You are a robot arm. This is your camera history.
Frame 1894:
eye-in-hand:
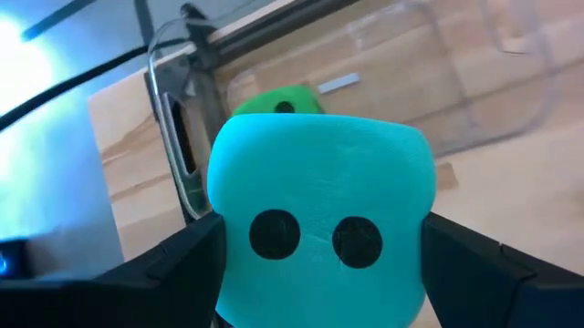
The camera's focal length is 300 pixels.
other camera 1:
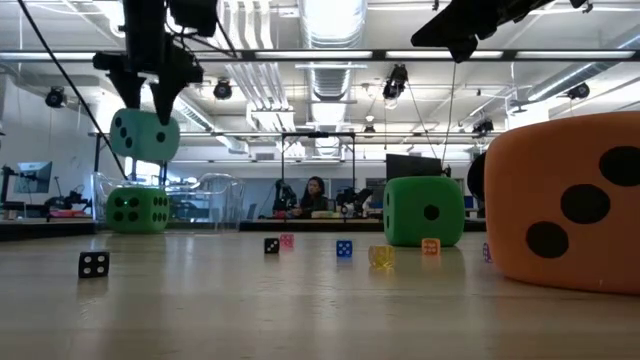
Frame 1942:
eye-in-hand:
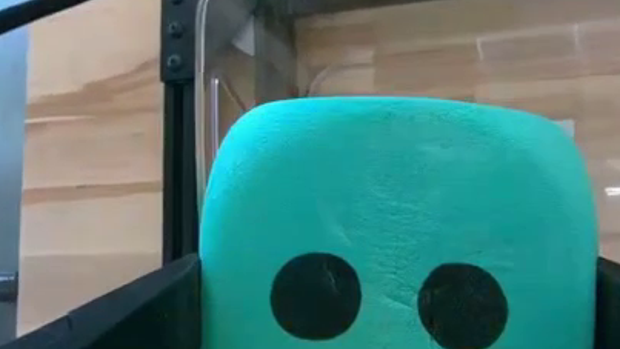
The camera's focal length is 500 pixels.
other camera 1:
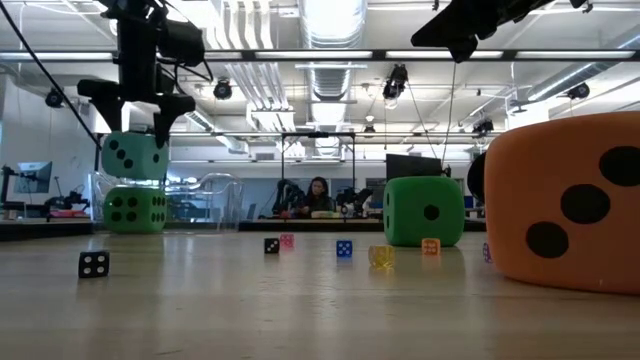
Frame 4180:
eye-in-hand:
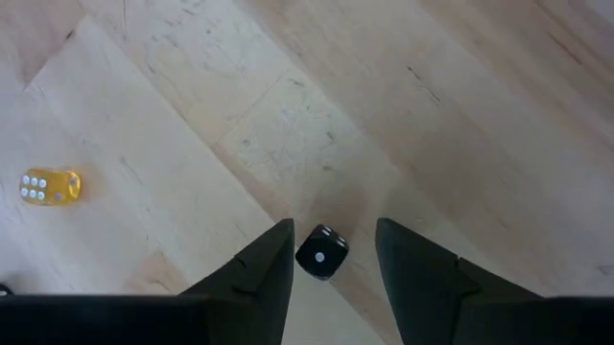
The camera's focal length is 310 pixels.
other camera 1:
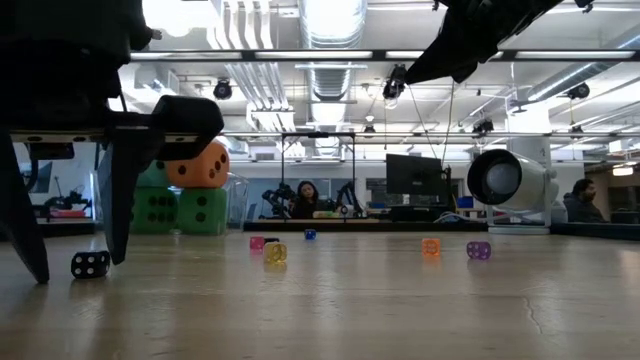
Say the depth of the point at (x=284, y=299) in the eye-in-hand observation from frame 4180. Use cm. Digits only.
8.4
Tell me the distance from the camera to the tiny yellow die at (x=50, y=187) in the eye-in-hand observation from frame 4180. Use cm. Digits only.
12.2
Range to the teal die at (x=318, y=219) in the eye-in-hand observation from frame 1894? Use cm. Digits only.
9.4
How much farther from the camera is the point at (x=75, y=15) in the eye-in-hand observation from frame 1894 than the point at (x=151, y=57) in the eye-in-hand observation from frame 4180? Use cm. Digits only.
140.6
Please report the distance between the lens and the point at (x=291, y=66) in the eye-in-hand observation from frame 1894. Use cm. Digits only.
31.7
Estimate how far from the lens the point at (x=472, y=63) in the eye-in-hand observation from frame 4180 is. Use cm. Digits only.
10.3
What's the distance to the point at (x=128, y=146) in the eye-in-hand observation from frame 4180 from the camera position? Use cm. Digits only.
12.6
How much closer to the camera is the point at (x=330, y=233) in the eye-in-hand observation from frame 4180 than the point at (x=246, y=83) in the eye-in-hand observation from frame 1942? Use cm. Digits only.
17.6
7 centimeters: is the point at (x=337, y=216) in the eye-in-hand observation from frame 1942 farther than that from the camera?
yes
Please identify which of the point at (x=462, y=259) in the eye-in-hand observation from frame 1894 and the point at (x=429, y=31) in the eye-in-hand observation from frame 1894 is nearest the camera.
point at (x=462, y=259) in the eye-in-hand observation from frame 1894
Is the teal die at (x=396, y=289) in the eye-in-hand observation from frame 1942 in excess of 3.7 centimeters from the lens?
yes
